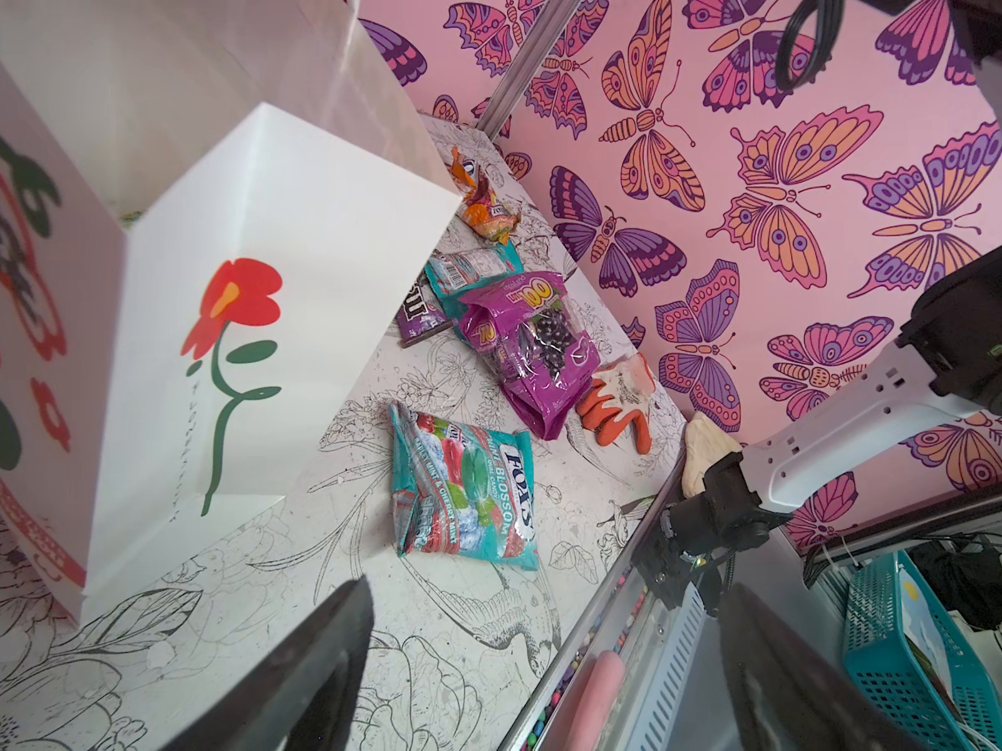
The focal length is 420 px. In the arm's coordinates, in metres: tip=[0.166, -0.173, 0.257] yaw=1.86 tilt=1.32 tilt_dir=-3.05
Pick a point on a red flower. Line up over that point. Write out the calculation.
Red flower: at (235, 301)
Where the gripper would land: (274, 728)
Offset right in the image ≈ -0.093 m
Offset up in the image ≈ 0.081 m
Image right, in the arm's axes = (cos(yaw), sin(yaw)) = (cos(1.86), sin(1.86)) = (-0.285, 0.958)
Image up, in the arm's axes = (-sin(yaw), cos(yaw)) = (-0.958, -0.285)
Move = offset right * image right + offset up * image up = -0.093 * (-0.285, 0.958) + 0.081 * (-0.958, -0.285) = (-0.051, -0.112) m
Target = tip + move = (0.166, -0.173) + (-0.051, -0.112) = (0.115, -0.285) m
Distance to move = sqrt((-0.051)^2 + (-0.112)^2) = 0.123 m
Already lined up (within 0.02 m)? 0.123 >= 0.02, so no
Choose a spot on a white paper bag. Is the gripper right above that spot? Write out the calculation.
White paper bag: at (168, 353)
Where the gripper would land: (274, 728)
Offset right in the image ≈ -0.096 m
Offset up in the image ≈ 0.052 m
Image right, in the arm's axes = (cos(yaw), sin(yaw)) = (cos(1.86), sin(1.86)) = (-0.285, 0.958)
Image up, in the arm's axes = (-sin(yaw), cos(yaw)) = (-0.958, -0.285)
Move = offset right * image right + offset up * image up = -0.096 * (-0.285, 0.958) + 0.052 * (-0.958, -0.285) = (-0.022, -0.107) m
Target = tip + move = (0.166, -0.173) + (-0.022, -0.107) = (0.144, -0.280) m
Distance to move = sqrt((-0.022)^2 + (-0.107)^2) = 0.109 m
Lined up (within 0.02 m)? 0.109 >= 0.02, so no
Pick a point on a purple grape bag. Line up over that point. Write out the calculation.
Purple grape bag: at (519, 324)
Where the gripper would land: (274, 728)
Offset right in the image ≈ 0.095 m
Offset up in the image ≈ 0.330 m
Image right, in the arm's axes = (cos(yaw), sin(yaw)) = (cos(1.86), sin(1.86)) = (-0.285, 0.958)
Image up, in the arm's axes = (-sin(yaw), cos(yaw)) = (-0.958, -0.285)
Move = offset right * image right + offset up * image up = 0.095 * (-0.285, 0.958) + 0.330 * (-0.958, -0.285) = (-0.343, -0.003) m
Target = tip + move = (0.166, -0.173) + (-0.343, -0.003) = (-0.177, -0.176) m
Distance to move = sqrt((-0.343)^2 + (-0.003)^2) = 0.343 m
Already lined up (within 0.02 m)? 0.343 >= 0.02, so no
